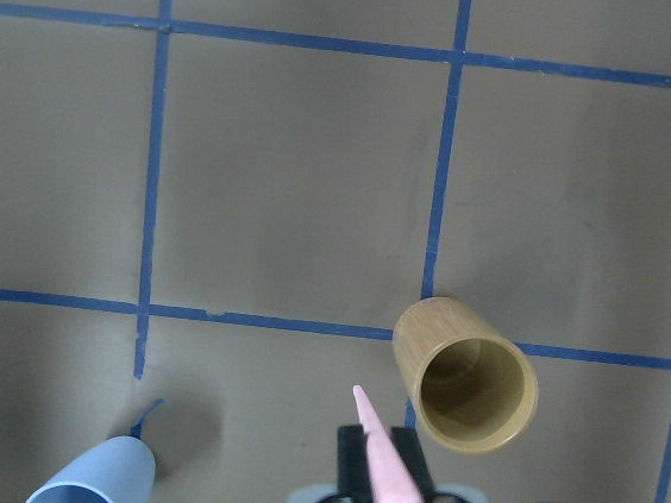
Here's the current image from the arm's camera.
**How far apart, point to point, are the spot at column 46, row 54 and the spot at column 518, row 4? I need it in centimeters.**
39.1 centimeters

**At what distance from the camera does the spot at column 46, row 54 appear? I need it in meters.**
0.458 meters

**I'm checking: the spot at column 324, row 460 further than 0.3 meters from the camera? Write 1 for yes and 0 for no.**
1

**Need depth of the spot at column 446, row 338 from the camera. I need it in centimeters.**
35.8 centimeters

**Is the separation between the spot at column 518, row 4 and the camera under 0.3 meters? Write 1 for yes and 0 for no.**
0

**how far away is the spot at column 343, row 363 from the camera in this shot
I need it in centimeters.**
48.7 centimeters

